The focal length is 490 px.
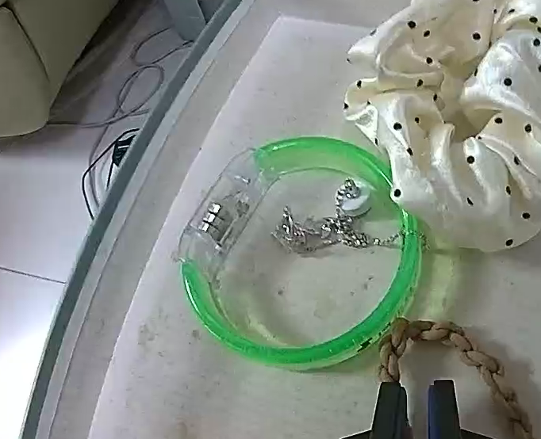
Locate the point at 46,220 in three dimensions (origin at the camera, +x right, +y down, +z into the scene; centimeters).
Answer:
(-48.2, -0.9, 96.4)

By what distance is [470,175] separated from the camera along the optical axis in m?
0.136

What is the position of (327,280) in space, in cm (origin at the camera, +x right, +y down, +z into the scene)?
(1.8, 2.0, 15.7)

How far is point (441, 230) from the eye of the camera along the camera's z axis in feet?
0.442

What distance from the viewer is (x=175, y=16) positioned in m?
1.004

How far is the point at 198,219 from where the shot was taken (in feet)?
0.530

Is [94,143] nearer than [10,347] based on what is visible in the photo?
No

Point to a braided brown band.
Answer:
(479, 364)

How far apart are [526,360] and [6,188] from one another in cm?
117.0

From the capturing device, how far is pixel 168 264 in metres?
0.177

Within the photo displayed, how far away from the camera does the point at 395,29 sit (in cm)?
13.9

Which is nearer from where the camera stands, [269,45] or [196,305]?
[196,305]

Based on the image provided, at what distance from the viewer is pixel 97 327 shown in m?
0.158

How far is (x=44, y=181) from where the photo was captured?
1.011 metres

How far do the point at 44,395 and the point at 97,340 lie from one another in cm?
2.9

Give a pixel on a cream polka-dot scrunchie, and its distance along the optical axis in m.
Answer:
(471, 110), 0.143 m

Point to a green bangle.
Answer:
(297,253)

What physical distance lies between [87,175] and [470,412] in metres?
0.974

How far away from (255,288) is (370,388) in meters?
0.050

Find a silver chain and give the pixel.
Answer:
[328,225]

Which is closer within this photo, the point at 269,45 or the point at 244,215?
the point at 244,215
